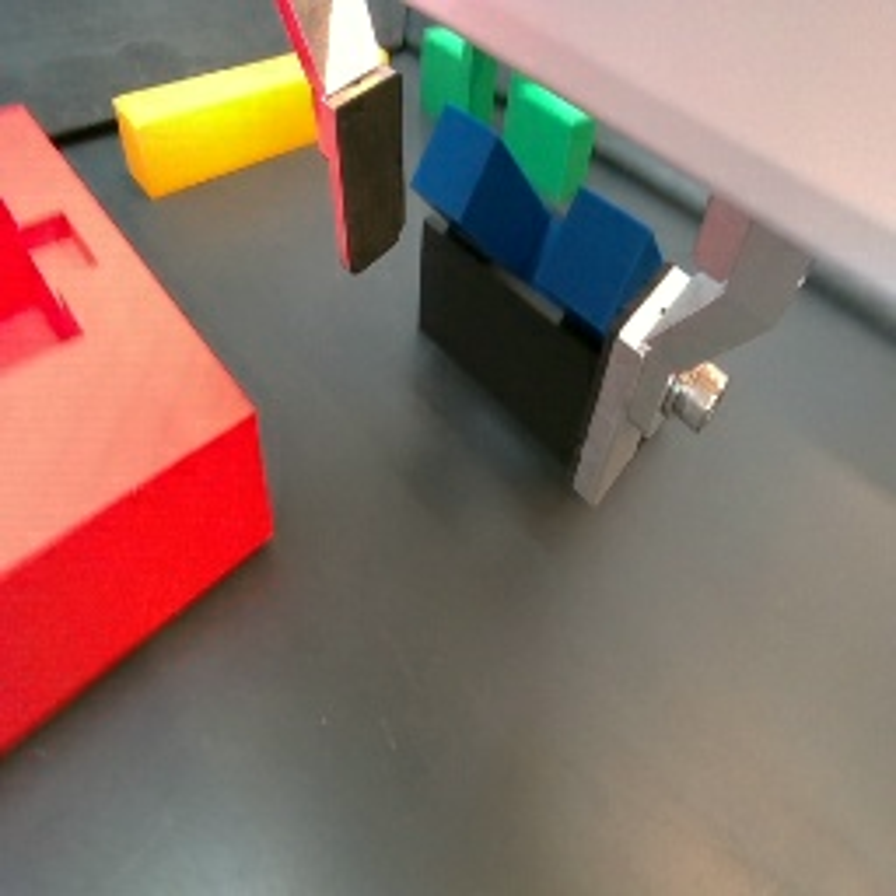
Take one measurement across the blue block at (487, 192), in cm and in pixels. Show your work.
Actual span ≈ 3.4 cm
Opposite edges: (456, 224), (515, 164)
Apparent span = √((515 - 456)² + (224 - 164)²) = 84 px
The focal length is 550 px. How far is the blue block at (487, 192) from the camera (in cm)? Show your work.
Distance = focal length · actual span / apparent span = 550 · 3.4 / 84 = 22.3 cm
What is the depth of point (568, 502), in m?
0.24
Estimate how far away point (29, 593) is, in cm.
14.7
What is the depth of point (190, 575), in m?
0.19
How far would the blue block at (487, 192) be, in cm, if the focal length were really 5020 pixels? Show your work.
Distance = focal length · actual span / apparent span = 5020 · 3.4 / 84 = 203.2 cm
